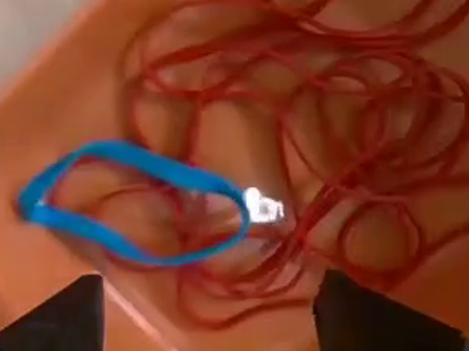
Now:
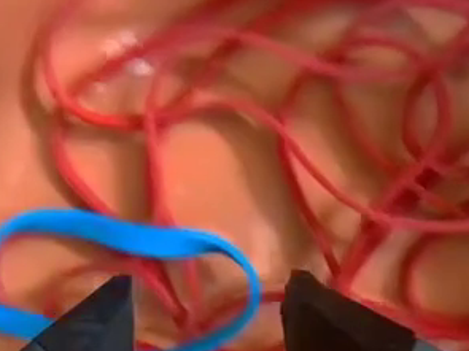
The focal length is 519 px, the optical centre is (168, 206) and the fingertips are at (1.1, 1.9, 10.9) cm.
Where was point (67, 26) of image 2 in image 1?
[163, 25]
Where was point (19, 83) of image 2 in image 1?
[118, 56]
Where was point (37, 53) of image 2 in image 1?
[137, 38]
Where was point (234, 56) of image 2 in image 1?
[261, 66]
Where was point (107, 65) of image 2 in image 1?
[179, 55]
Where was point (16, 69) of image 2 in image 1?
[120, 46]
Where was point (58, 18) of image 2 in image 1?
[158, 19]
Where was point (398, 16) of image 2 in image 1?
[364, 62]
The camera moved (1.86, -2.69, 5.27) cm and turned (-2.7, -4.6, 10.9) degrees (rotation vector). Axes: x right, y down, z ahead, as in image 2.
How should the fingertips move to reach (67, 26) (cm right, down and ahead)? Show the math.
In image 1: (163, 25)
Lens distortion: small
Corrected for the turn = (163, 25) rotated by (2.7, 4.6, -10.9) degrees = (168, -2)
Shift in x = 168 - 67 = 101 px
Pixels from centre = 168 - 168 = 0 px
Depth = (focal length * move right - pixels from centre * move ahead) / shift = (519 * 1.86 - 0 * 5.27) / 101 = (965.34 - 0) / 101 = 965.34 / 101 = 9.6 cm
Right of the camera = (x - centre x) * depth / focal length = (67 - 168) * 9.6 / 519 = -1.9 cm
Down from the camera = (y - centre y) * depth / focal length = (26 - 206) * 9.6 / 519 = -3.3 cm
From the fingertips = (right, down, depth) - fingertips = (-1.9, -3.3, 9.6) - (1.1, 1.9, 10.9) = (-3.0, -5.2, -1.3) cm
Would closing now pinch that exact spot? no
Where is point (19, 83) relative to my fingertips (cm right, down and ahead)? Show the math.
In image 1: (118, 56)
Lens distortion: small
Corrected for the turn = (118, 56) rotated by (2.7, 4.6, -10.9) degrees = (129, 39)
Shift in x = 129 - 19 = 110 px
Pixels from centre = 129 - 168 = -39 px
Depth = (focal length * move right - pixels from centre * move ahead) / shift = (519 * 1.86 - (-39) * 5.27) / 110 = (965.34 - (-205.53)) / 110 = 1170.87 / 110 = 10.6 cm
Right of the camera = (x - centre x) * depth / focal length = (19 - 168) * 10.6 / 519 = -3.0 cm
Down from the camera = (y - centre y) * depth / focal length = (83 - 206) * 10.6 / 519 = -2.5 cm
From the fingertips = (right, down, depth) - fingertips = (-3.0, -2.5, 10.6) - (1.1, 1.9, 10.9) = (-4.1, -4.4, -0.3) cm
Would closing now pinch that exact spot? no
